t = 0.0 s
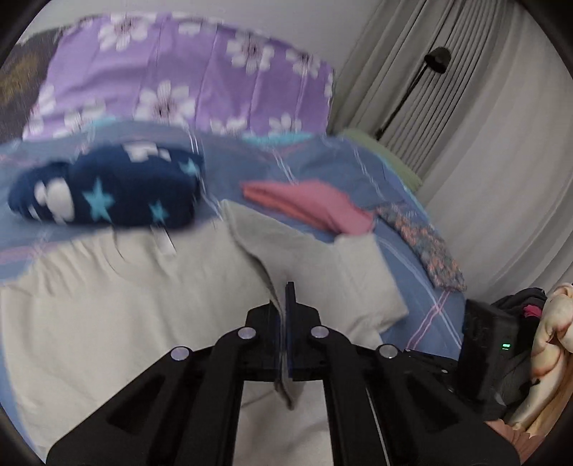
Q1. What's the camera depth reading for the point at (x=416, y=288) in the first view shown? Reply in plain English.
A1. The estimated depth of the point at (x=416, y=288) in the first view shown from the camera is 36.0 centimeters.

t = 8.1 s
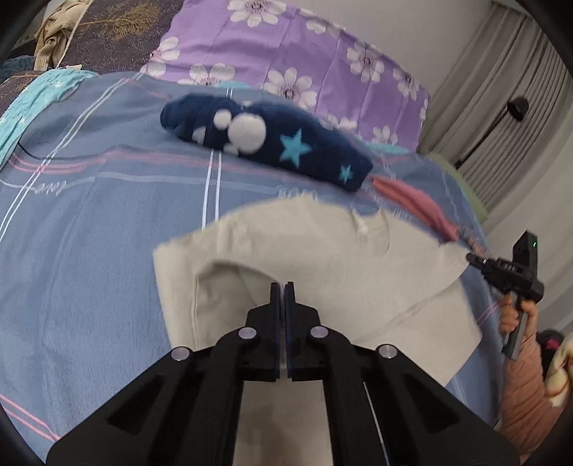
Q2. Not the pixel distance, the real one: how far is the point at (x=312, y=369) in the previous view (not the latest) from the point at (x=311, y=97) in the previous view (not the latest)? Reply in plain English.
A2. From the point at (x=312, y=369) in the previous view (not the latest) to the point at (x=311, y=97) in the previous view (not the latest) it is 122.7 centimeters.

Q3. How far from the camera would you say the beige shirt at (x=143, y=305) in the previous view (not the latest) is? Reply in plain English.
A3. Relative to the camera, the beige shirt at (x=143, y=305) in the previous view (not the latest) sits at a depth of 18.1 centimeters.

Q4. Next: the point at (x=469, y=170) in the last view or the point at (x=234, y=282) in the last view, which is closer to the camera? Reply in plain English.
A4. In the comparison between the point at (x=469, y=170) in the last view and the point at (x=234, y=282) in the last view, the closer to the camera is the point at (x=234, y=282) in the last view.

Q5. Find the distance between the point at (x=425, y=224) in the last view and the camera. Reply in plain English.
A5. The range from the camera to the point at (x=425, y=224) in the last view is 44.9 centimeters.

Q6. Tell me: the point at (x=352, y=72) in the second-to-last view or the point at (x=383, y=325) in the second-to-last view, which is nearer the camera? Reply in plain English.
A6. Comparing the point at (x=352, y=72) in the second-to-last view with the point at (x=383, y=325) in the second-to-last view, the nearer to the camera is the point at (x=383, y=325) in the second-to-last view.

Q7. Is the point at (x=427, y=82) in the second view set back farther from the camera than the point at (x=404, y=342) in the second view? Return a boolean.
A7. True

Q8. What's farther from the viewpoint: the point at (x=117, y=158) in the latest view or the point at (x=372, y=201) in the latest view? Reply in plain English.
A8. As for the point at (x=117, y=158) in the latest view and the point at (x=372, y=201) in the latest view, the farther away is the point at (x=372, y=201) in the latest view.

